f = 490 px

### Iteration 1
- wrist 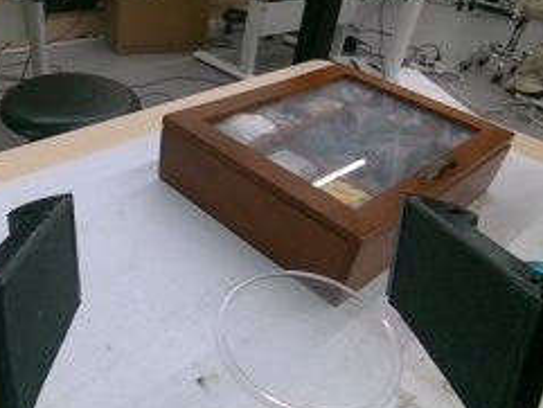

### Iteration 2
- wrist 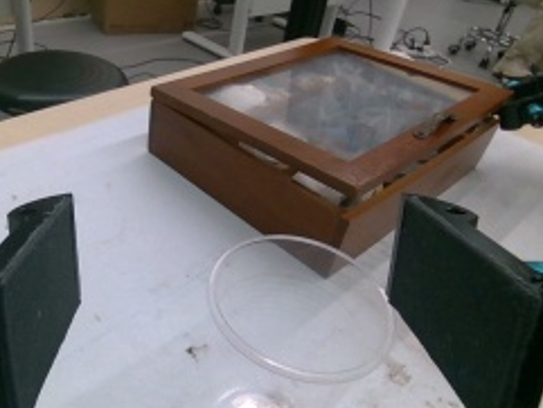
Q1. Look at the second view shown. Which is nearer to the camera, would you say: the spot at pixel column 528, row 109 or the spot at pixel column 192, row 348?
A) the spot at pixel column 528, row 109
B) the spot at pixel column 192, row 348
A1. B

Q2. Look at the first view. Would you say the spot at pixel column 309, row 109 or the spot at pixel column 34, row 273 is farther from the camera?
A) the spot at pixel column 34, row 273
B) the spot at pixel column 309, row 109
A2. B

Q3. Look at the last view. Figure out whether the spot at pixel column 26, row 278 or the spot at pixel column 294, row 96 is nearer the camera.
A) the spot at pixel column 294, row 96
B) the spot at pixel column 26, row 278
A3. B

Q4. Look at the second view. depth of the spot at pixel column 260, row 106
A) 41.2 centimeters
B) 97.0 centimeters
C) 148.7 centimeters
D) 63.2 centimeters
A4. A

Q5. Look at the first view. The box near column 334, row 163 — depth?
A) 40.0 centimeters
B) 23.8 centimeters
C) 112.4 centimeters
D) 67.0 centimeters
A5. A

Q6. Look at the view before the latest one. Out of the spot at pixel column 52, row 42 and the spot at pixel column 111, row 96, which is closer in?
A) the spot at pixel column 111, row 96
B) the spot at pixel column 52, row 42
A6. A

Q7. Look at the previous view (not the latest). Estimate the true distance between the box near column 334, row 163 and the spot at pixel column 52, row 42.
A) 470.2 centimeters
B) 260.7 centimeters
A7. B

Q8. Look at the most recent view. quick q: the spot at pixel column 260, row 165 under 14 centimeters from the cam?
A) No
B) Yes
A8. A

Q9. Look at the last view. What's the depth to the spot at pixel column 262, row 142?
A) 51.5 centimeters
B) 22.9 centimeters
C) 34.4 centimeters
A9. C

